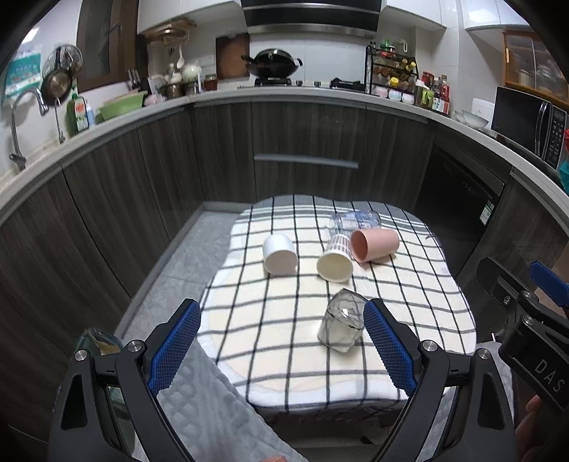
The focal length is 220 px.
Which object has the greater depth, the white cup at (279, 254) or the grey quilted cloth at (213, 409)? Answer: white cup
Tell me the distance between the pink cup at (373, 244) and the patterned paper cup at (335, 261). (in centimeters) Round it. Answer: 10
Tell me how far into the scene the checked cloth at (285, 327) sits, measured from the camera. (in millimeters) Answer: 362
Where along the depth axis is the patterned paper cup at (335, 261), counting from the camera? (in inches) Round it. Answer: 16
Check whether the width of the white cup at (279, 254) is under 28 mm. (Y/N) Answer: N.
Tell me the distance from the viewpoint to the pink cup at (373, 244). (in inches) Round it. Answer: 17
